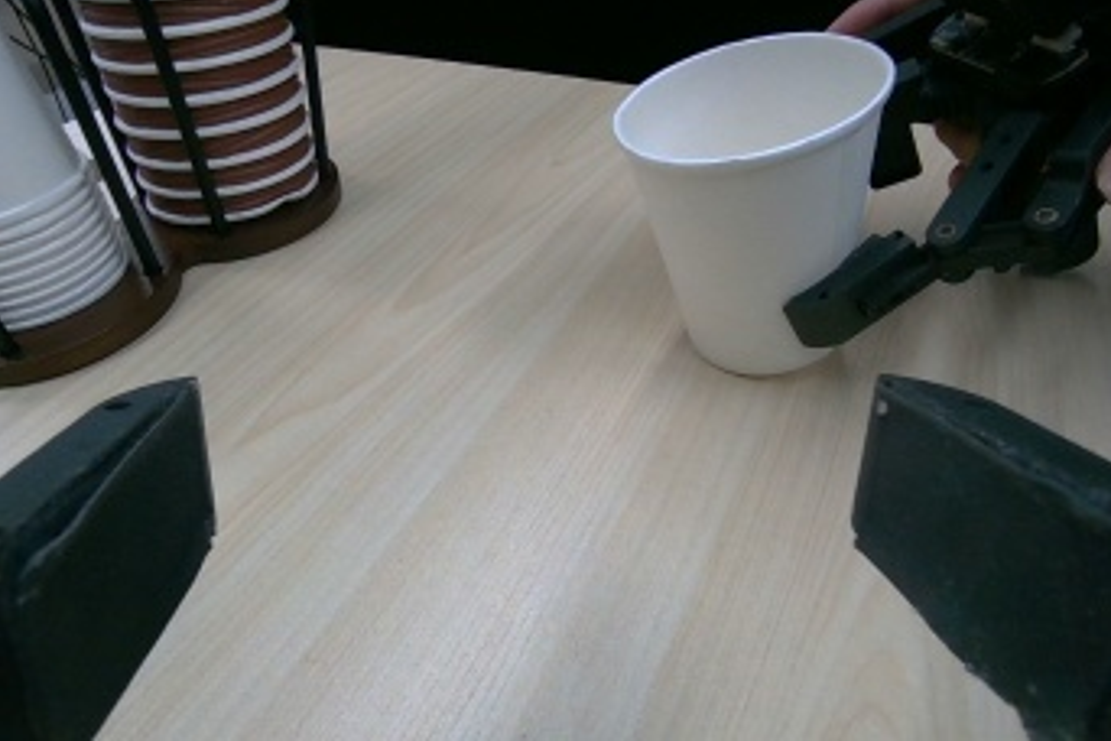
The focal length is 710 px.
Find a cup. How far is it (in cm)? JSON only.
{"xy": [765, 190], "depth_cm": 19.6}
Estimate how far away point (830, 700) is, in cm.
16.5
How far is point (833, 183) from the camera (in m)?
0.20
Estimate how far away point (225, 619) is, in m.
0.19
